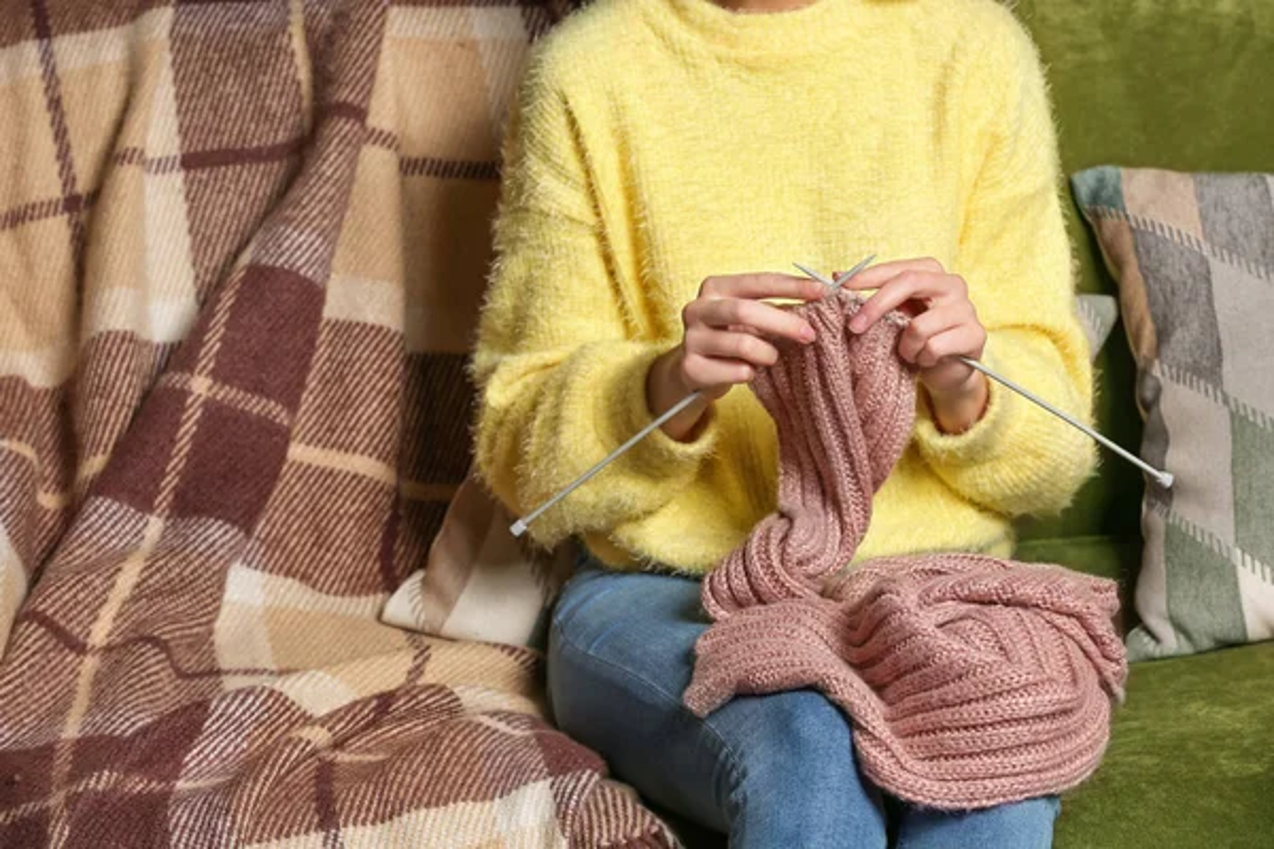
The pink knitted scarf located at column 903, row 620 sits 82.6 in from the camera.
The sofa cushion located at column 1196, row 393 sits 102.7 in from the camera.
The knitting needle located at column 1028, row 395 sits 83.8 in from the camera.
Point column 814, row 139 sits 94.9 in from the camera.
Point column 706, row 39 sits 95.5 in from the camera.
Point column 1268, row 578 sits 99.6 in from the camera.
